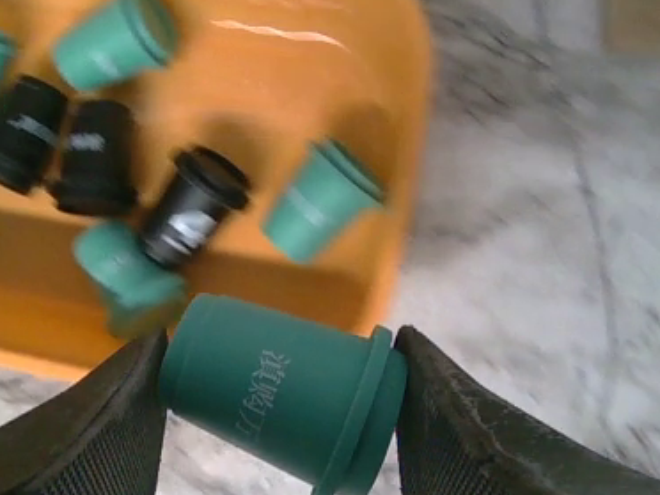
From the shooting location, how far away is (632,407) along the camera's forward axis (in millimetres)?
275

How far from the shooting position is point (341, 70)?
286 millimetres

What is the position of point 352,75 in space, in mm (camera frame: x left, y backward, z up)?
(-9, -285, 70)

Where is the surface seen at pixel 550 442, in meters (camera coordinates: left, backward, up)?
(-0.028, -0.088, -0.024)

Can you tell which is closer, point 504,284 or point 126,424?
point 126,424

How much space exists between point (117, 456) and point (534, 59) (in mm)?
240

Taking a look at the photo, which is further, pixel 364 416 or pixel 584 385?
pixel 584 385

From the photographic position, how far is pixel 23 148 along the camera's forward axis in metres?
0.272

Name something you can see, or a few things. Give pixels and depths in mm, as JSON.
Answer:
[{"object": "teal capsule", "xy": [286, 392], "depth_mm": 126}]

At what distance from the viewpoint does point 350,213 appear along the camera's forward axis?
260mm

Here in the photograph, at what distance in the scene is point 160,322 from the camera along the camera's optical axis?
0.878 ft

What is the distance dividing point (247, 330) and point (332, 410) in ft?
0.074

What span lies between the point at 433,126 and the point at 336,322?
89 millimetres

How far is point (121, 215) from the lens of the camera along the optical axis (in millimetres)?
285

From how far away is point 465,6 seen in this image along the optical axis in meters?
0.290

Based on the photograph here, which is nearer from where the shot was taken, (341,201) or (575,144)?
(341,201)

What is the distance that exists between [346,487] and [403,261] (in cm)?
16.6

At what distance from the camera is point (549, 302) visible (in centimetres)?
28.0
